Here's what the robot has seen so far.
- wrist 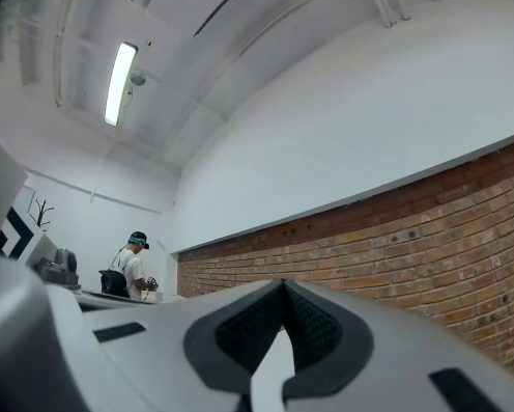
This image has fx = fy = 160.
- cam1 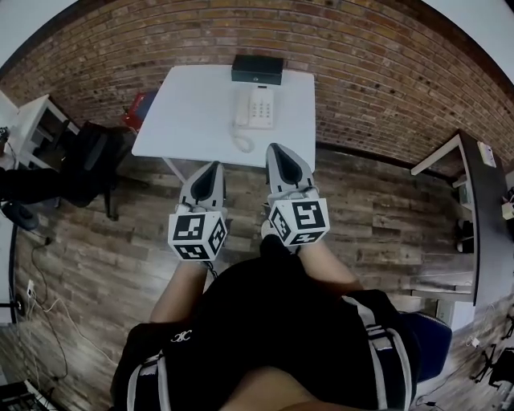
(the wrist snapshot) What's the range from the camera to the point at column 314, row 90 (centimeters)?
103.3
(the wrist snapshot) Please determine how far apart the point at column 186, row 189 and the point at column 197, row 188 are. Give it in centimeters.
55.2
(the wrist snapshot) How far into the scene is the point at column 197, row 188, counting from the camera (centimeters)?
227.9
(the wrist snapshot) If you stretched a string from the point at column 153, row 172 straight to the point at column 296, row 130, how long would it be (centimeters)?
326.3
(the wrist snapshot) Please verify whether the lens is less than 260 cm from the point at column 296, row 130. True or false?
true
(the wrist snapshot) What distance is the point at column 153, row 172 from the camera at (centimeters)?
312.5
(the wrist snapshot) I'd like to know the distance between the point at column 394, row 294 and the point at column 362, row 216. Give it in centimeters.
42.6
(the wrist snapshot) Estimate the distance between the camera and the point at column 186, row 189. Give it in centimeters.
270.1
